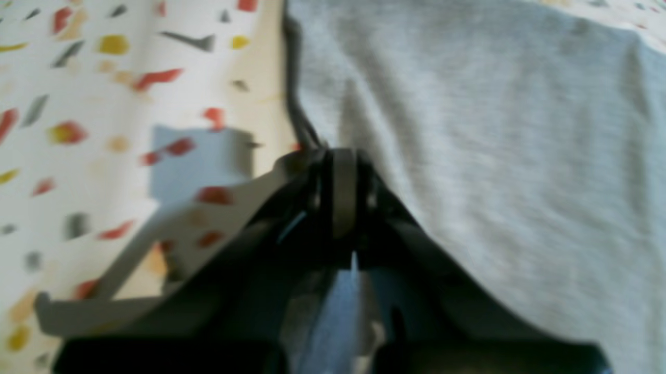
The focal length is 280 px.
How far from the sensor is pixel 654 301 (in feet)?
0.45

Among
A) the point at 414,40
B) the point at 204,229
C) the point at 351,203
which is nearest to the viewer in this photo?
the point at 351,203

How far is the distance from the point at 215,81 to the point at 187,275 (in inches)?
3.64

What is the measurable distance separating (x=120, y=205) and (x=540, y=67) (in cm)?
23.0

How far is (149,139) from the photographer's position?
0.13 meters

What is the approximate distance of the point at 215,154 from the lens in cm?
13.1

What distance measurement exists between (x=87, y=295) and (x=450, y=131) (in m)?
0.18

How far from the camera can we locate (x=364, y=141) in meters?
0.14

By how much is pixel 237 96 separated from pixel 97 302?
0.346 ft

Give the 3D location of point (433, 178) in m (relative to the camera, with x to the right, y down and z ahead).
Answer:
(0.046, -0.006, 0.139)

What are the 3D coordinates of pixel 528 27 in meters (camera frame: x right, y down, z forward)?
(0.116, -0.100, 0.171)

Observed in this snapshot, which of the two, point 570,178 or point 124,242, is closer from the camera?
point 124,242

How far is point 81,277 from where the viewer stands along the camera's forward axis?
0.11 m

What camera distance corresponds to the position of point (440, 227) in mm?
134

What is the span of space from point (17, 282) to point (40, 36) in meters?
0.12

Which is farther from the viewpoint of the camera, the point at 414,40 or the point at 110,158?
the point at 414,40

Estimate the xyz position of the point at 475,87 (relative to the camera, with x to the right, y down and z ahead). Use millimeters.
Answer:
(76, -57, 156)

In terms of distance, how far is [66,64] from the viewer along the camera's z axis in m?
0.13

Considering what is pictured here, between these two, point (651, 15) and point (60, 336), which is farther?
point (651, 15)

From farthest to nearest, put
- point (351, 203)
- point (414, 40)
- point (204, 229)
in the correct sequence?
1. point (414, 40)
2. point (204, 229)
3. point (351, 203)

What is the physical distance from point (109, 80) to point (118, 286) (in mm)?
95

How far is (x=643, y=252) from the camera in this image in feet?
0.46

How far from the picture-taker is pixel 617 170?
15.2 centimetres
